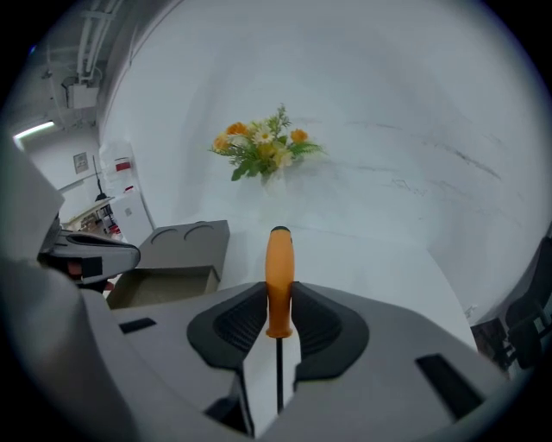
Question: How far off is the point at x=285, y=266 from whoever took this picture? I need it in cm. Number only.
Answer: 11.1

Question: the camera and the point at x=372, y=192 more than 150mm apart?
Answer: yes

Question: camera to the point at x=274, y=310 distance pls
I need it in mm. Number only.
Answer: 103

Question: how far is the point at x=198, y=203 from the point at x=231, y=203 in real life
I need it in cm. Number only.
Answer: 20.3

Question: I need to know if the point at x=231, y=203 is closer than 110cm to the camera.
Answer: yes

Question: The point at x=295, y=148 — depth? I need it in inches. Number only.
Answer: 9.6

